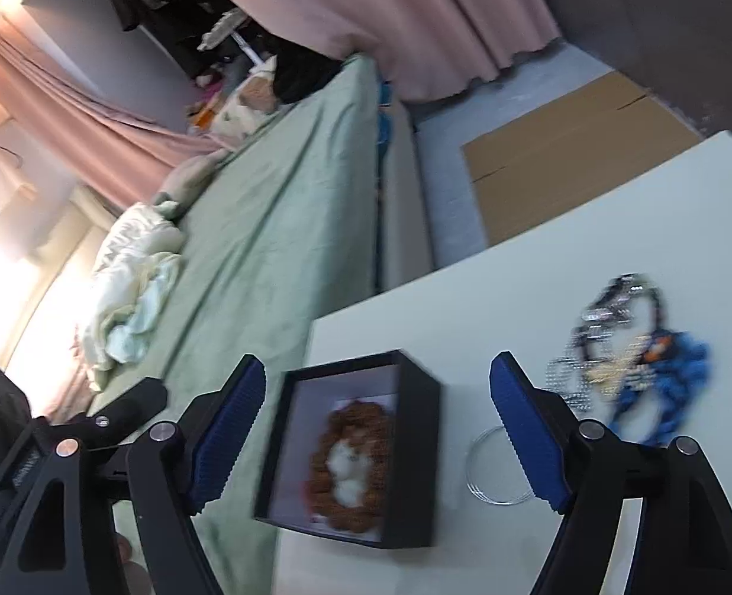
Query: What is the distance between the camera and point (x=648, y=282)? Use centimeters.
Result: It's about 17.9 cm away.
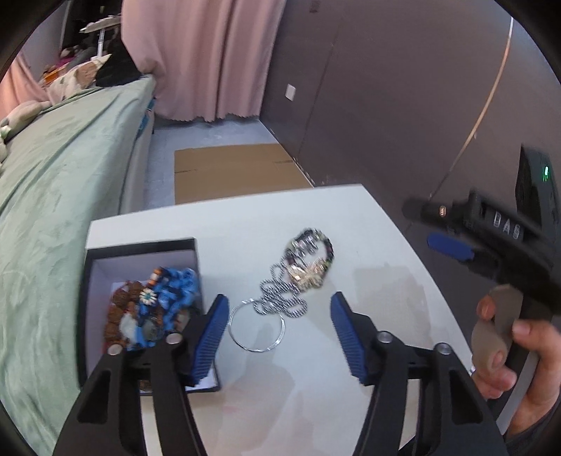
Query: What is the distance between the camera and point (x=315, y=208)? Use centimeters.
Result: It's about 30.6 cm away.
